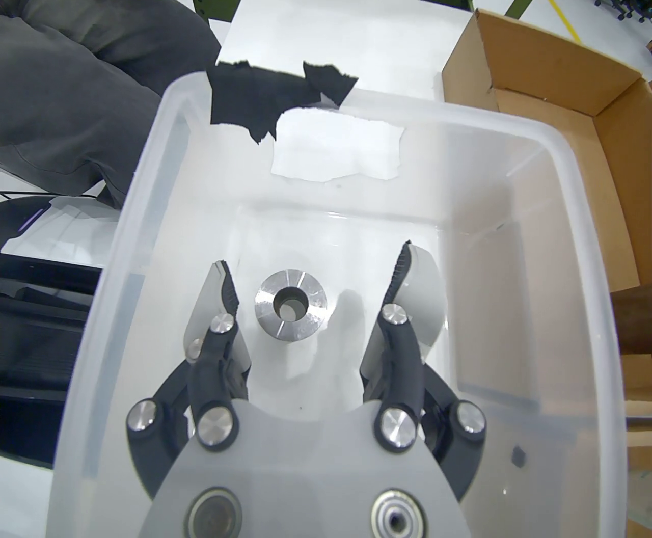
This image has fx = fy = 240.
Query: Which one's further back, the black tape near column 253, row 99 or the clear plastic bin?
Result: clear plastic bin
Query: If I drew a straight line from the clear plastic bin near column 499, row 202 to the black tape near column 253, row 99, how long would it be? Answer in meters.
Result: 0.155
